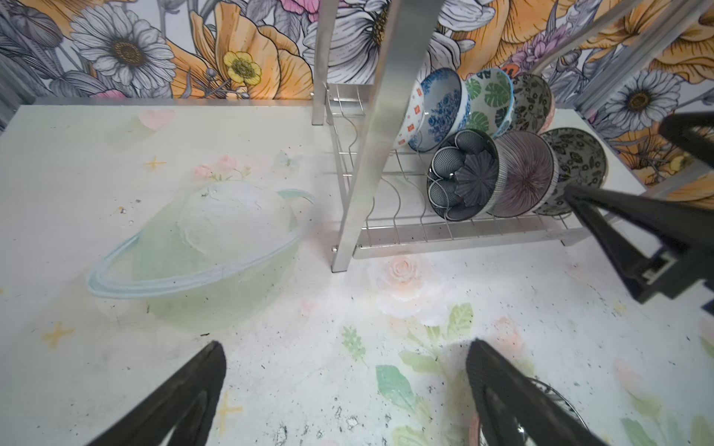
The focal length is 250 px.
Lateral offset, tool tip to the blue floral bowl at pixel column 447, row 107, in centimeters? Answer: 17.0 right
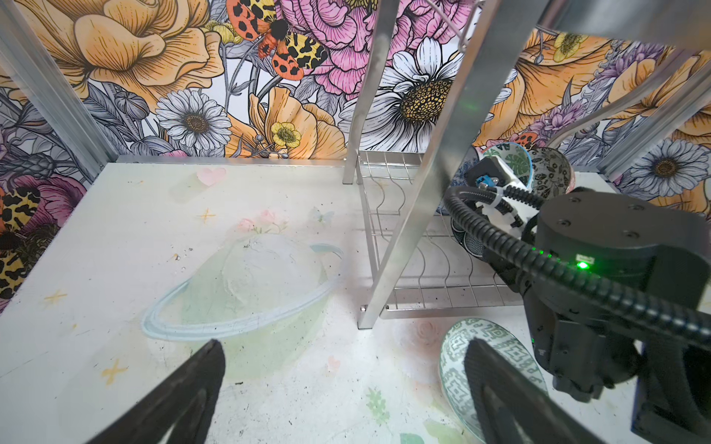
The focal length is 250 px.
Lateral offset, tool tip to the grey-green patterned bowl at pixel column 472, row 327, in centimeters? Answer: 16.1 right
